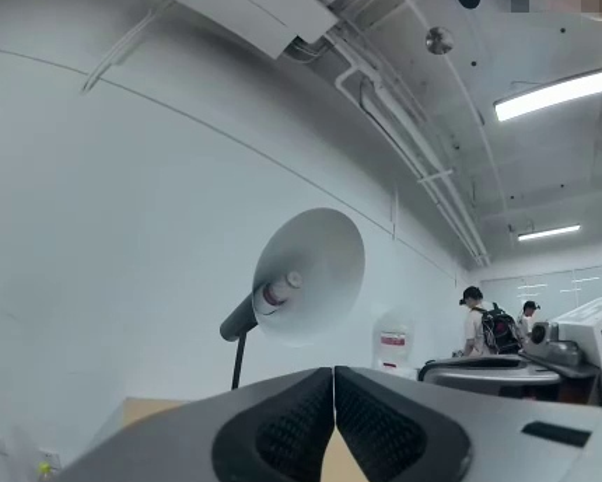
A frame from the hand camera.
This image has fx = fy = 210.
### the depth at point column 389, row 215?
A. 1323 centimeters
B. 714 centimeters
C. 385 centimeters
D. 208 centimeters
D

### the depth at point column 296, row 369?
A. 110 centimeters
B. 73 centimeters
A

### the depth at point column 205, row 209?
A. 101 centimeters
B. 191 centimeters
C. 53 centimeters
A

